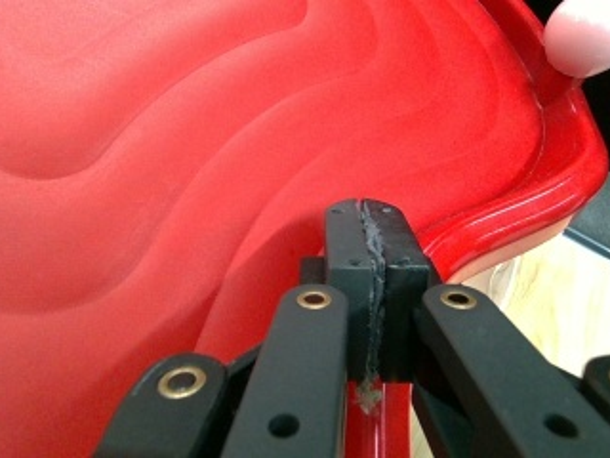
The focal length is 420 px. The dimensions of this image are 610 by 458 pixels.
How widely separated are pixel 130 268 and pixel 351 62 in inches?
5.28

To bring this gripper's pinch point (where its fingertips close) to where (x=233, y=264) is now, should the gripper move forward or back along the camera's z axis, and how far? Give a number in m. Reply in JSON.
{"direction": "forward", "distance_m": 0.037}

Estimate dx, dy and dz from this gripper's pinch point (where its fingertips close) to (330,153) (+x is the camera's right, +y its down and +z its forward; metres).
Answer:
(-0.003, -0.033, 0.061)

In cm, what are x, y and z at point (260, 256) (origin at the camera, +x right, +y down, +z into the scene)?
(-1.6, 1.0, 14.6)

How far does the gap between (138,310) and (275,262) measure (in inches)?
1.90

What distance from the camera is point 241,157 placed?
165mm

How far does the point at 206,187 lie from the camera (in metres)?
0.16

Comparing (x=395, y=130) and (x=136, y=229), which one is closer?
(x=136, y=229)

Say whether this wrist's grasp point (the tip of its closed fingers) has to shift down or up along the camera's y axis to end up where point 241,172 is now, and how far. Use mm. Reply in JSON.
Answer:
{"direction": "up", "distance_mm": 24}

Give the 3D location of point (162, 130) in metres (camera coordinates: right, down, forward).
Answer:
(-0.055, -0.038, 0.163)

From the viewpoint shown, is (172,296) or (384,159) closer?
(172,296)

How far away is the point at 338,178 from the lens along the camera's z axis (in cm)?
16.6

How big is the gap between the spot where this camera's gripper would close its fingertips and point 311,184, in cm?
5.7

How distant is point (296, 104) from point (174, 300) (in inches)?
3.81

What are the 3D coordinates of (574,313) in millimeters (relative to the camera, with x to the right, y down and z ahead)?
(305, 96, 455)

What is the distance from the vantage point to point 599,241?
1.33 m

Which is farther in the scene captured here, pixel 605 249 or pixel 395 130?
pixel 605 249

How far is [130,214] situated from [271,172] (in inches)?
2.13

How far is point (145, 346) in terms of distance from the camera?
134mm

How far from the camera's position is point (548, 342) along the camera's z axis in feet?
1.43

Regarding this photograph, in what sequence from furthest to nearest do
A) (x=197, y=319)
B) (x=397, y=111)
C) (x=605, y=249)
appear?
1. (x=605, y=249)
2. (x=397, y=111)
3. (x=197, y=319)

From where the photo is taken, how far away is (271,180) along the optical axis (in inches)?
6.43

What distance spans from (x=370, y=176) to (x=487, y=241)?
0.06 m

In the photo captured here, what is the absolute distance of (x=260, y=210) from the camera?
0.16m

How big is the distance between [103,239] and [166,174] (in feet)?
0.11

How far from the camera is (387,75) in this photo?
19.6cm

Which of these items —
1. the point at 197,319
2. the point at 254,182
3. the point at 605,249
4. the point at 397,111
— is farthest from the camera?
the point at 605,249
